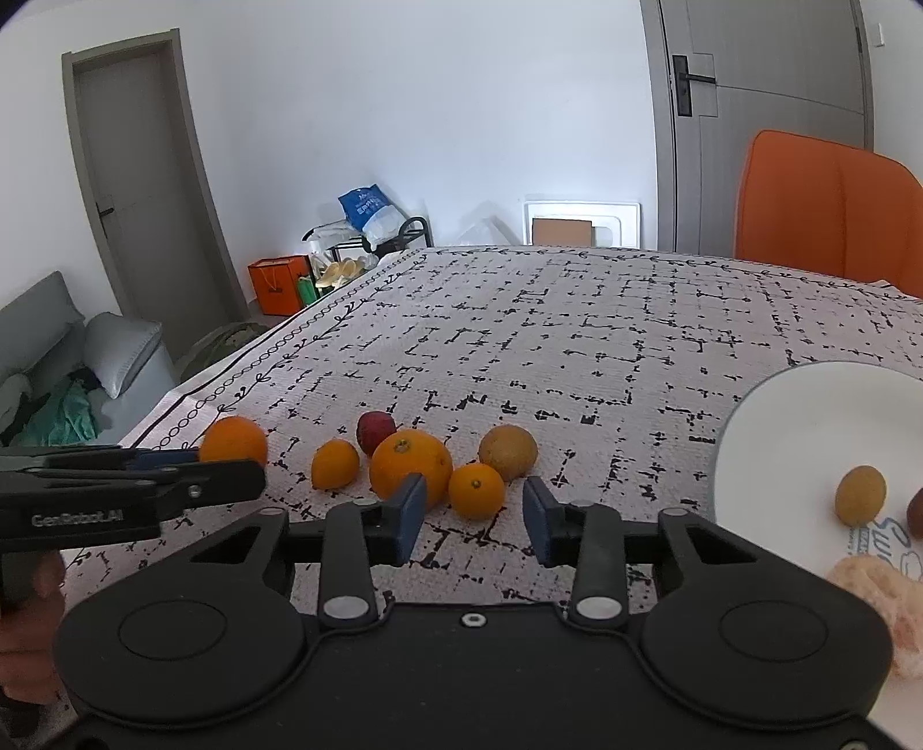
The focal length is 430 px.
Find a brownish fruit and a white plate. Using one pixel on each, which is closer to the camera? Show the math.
Brownish fruit: pixel (376, 426), depth ≈ 21.8 cm
White plate: pixel (809, 423), depth ≈ 16.0 cm
Comparison: 16.0 < 21.8
Closer: white plate
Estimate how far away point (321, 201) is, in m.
2.011
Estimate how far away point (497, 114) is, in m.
1.466
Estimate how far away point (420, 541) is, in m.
0.176
